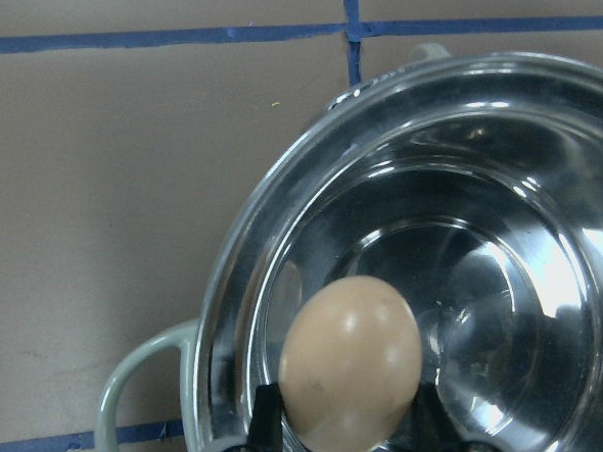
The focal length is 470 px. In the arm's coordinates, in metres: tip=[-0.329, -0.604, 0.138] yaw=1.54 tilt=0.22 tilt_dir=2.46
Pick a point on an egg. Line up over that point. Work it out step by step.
Egg: pixel (351, 367)
Where the gripper would land: (345, 414)
Gap right in the image ≈ -0.002 m
Gap up in the image ≈ 0.019 m
Image right, in the arm's axes = (cos(yaw), sin(yaw)) = (cos(1.54), sin(1.54)) = (0.031, 1.000)
Image up, in the arm's axes = (-sin(yaw), cos(yaw)) = (-1.000, 0.031)
Move = gap right × image right + gap up × image up = -0.002 × (0.031, 1.000) + 0.019 × (-1.000, 0.031) = (-0.019, -0.001) m
Target = tip + move = (-0.329, -0.604) + (-0.019, -0.001) = (-0.348, -0.605) m
Distance to move = √((-0.019)² + (-0.001)²) = 0.019 m
Lined up before moving (within 0.02 m)? 0.019 < 0.02, so yes
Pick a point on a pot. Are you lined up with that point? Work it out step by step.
Pot: pixel (552, 182)
Where the gripper would land: (345, 414)
Gap right in the image ≈ 0.121 m
Gap up in the image ≈ 0.092 m
Image right, in the arm's axes = (cos(yaw), sin(yaw)) = (cos(1.54), sin(1.54)) = (0.031, 1.000)
Image up, in the arm's axes = (-sin(yaw), cos(yaw)) = (-1.000, 0.031)
Move = gap right × image right + gap up × image up = 0.121 × (0.031, 1.000) + 0.092 × (-1.000, 0.031) = (-0.088, 0.124) m
Target = tip + move = (-0.329, -0.604) + (-0.088, 0.124) = (-0.417, -0.480) m
Distance to move = √((-0.088)² + 0.124²) = 0.152 m
Lined up (within 0.02 m)? 0.152 ≥ 0.02, so no
